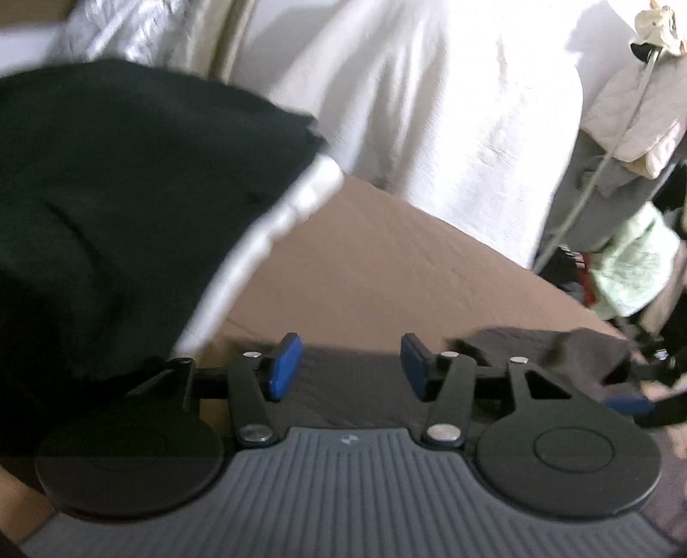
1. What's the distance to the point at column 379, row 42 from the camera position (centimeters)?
56.6 cm.
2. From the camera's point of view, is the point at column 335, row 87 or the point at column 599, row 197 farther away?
The point at column 599, row 197.
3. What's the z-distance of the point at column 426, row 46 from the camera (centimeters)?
54.5 cm.
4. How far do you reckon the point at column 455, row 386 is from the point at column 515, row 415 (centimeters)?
2.1 cm.
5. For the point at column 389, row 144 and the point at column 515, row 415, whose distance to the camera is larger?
The point at column 389, row 144.
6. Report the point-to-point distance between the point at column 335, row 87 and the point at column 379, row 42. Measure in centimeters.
14.6 cm.
